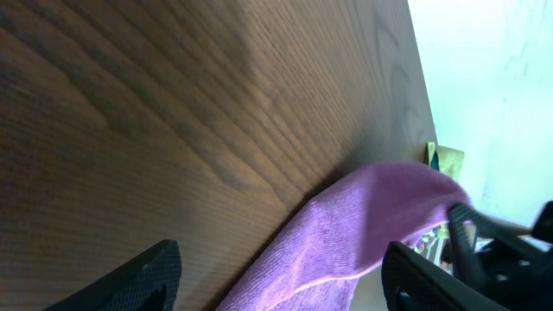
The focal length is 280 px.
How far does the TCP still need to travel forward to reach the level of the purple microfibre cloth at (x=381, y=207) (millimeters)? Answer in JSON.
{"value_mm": 155}
